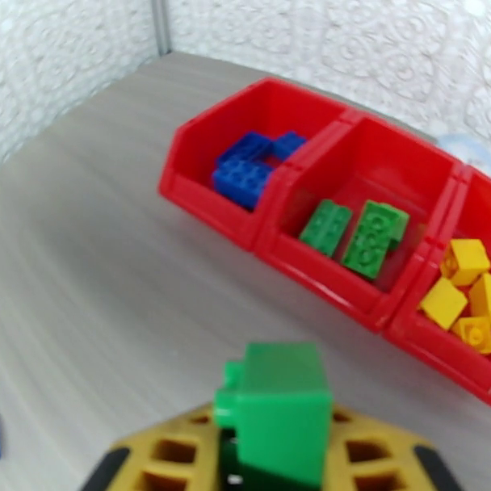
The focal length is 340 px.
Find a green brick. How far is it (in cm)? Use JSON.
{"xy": [325, 228], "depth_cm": 29.8}
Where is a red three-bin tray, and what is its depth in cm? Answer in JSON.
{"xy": [354, 159], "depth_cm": 34.6}
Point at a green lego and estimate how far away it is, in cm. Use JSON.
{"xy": [273, 397], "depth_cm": 5.9}
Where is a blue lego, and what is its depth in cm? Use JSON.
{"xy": [240, 179], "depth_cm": 30.0}
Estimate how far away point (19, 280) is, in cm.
28.1
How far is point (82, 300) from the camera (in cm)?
27.4
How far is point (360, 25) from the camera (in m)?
0.400
